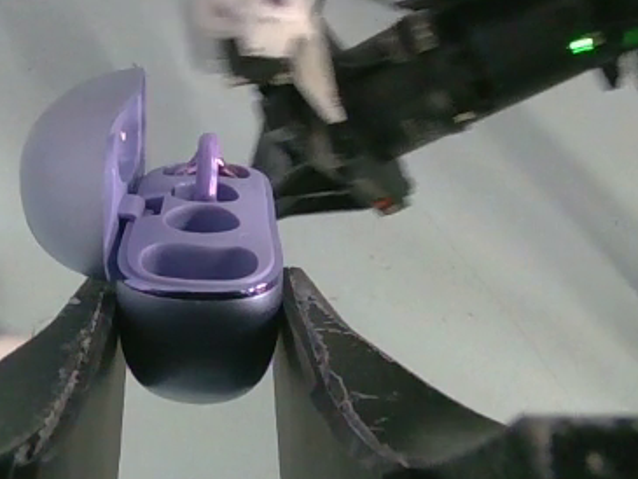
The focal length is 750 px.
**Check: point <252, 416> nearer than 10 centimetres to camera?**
Yes

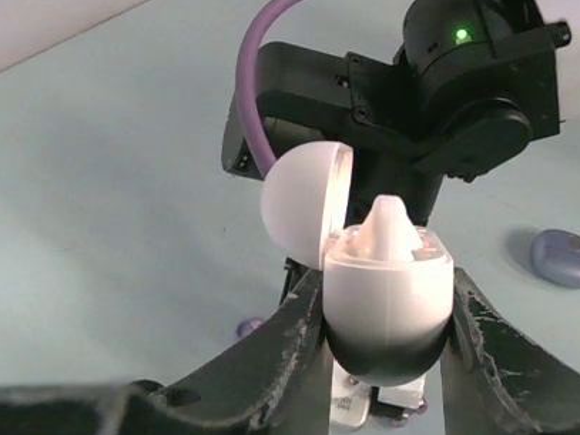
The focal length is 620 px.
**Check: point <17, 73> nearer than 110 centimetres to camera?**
Yes

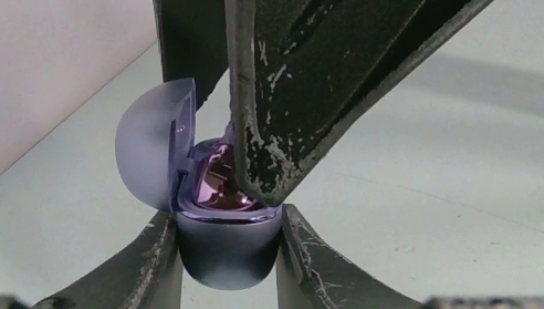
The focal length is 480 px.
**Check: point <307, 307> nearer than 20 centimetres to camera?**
Yes

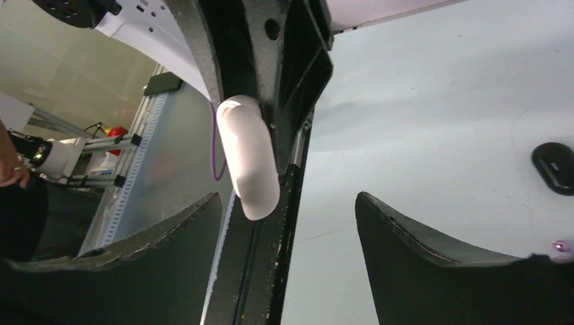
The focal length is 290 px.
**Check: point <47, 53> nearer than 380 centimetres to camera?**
Yes

